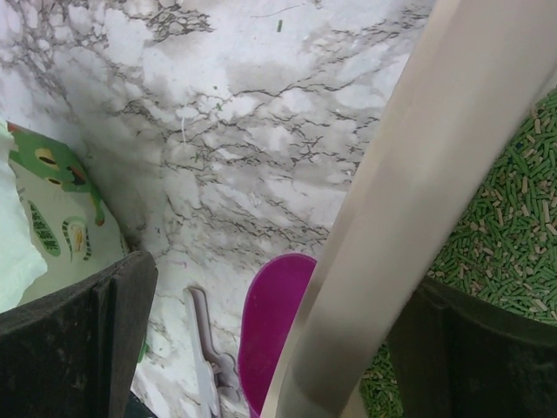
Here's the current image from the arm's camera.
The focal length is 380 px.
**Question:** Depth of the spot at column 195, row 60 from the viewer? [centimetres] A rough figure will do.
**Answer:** 27

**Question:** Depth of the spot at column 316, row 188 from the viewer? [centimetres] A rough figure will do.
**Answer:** 23

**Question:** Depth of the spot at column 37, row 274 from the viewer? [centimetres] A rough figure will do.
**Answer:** 18

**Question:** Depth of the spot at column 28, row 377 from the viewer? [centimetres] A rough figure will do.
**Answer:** 7

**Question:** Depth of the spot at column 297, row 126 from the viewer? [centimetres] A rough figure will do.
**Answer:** 23

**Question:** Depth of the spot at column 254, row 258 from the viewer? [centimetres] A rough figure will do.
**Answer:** 27

